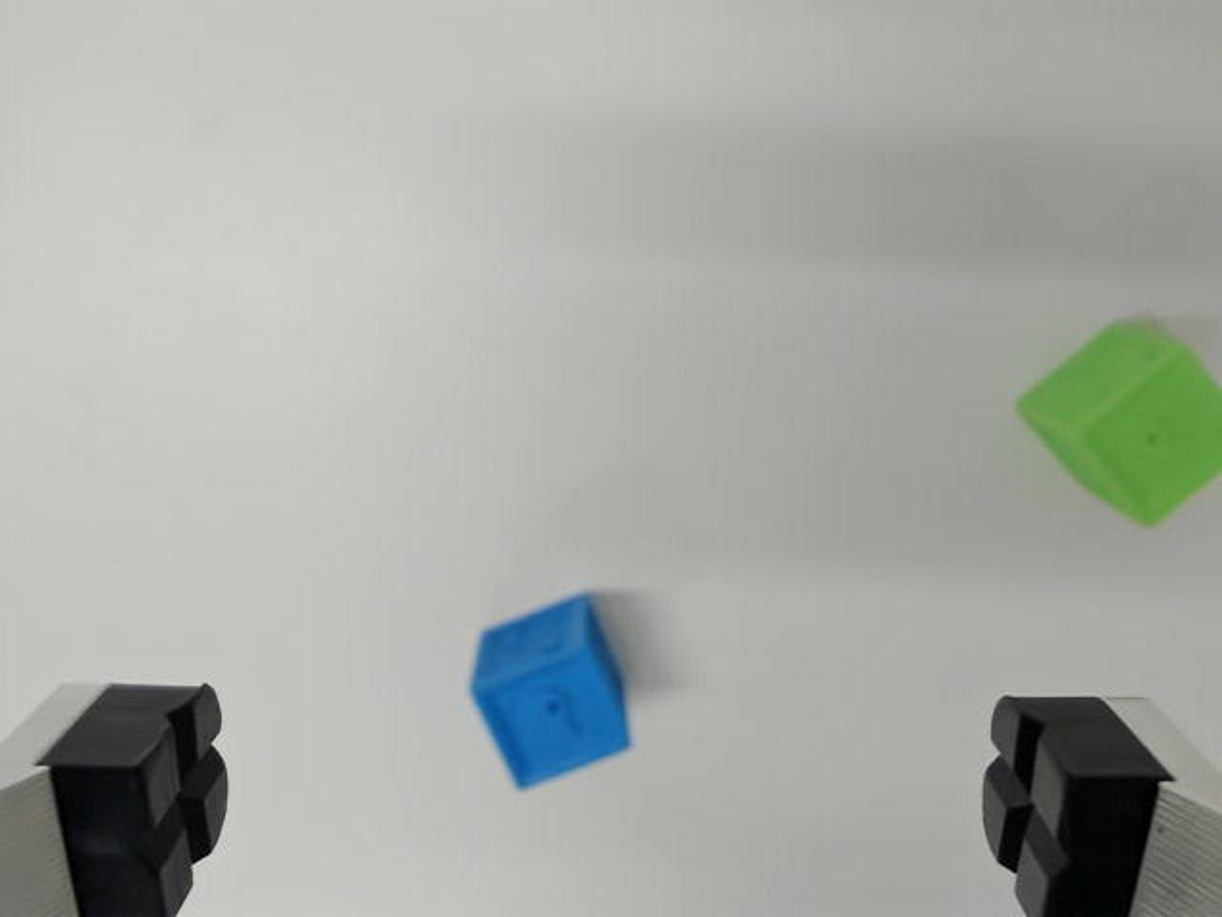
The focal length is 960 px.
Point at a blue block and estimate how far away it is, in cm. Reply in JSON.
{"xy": [545, 686], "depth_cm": 40.6}
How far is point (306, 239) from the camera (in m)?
0.402
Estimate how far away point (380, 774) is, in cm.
47.2
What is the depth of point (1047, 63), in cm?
39.0
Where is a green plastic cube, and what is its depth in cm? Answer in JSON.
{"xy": [1131, 411], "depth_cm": 37.6}
